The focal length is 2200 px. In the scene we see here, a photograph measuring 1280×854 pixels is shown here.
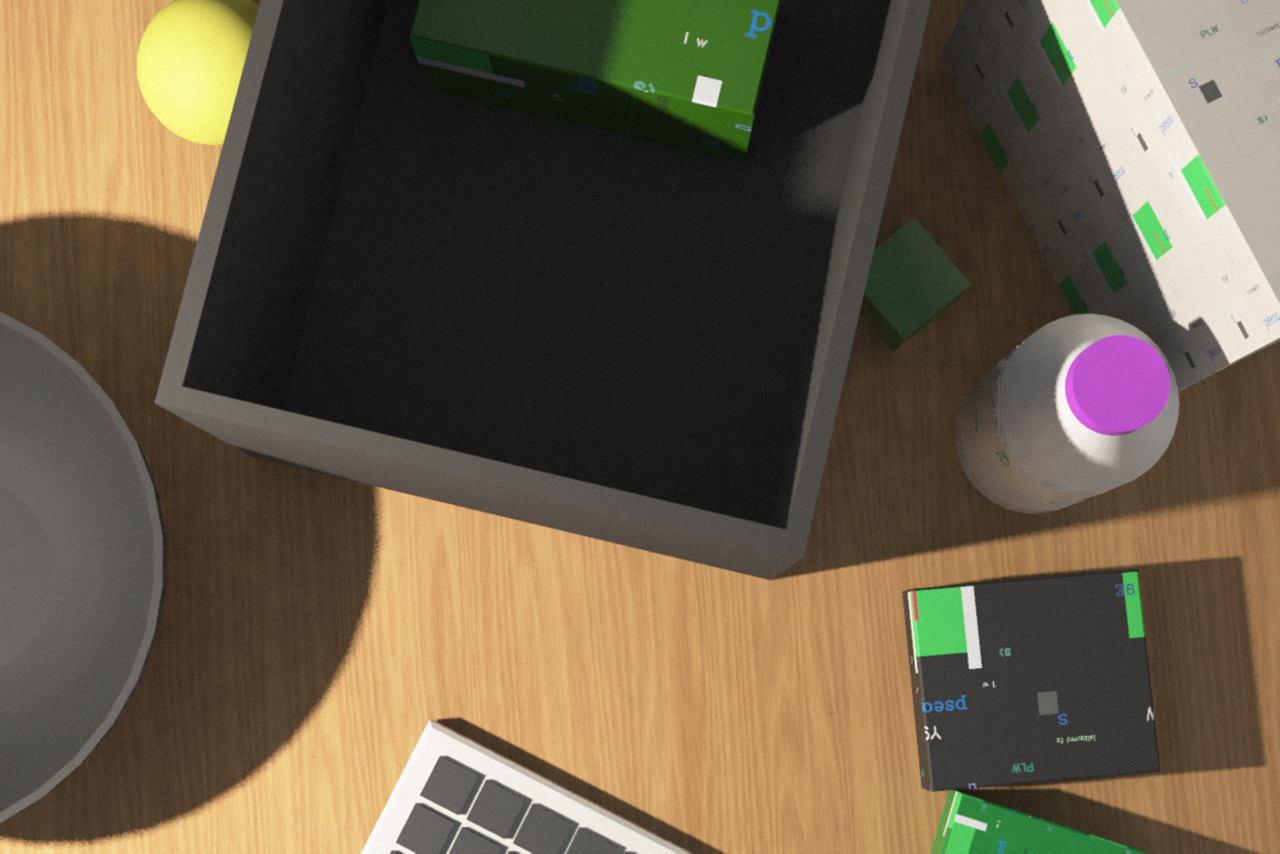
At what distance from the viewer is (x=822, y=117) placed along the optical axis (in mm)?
842

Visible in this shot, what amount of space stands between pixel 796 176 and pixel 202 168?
0.745ft

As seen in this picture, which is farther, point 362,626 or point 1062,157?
point 362,626

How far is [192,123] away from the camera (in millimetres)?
802

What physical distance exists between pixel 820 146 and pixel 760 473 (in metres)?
0.127

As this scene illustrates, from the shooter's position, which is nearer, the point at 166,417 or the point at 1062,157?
the point at 1062,157

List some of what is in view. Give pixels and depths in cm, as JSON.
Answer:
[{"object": "cube", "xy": [909, 285], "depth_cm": 80.5}, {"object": "ball", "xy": [195, 64], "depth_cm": 79.0}]

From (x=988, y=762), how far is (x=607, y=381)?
0.651 feet

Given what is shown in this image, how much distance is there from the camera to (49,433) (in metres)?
0.812

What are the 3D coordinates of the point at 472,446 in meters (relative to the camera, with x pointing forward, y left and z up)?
(0.828, 0.063, -0.007)

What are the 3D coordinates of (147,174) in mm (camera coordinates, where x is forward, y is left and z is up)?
(843, 188, 97)

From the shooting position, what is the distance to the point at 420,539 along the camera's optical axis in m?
0.827

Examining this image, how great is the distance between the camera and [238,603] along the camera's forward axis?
2.705 feet

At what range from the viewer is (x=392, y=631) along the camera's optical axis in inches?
32.42

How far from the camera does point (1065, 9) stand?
677 millimetres

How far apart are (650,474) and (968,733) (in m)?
0.151

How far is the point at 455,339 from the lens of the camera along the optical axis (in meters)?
0.832
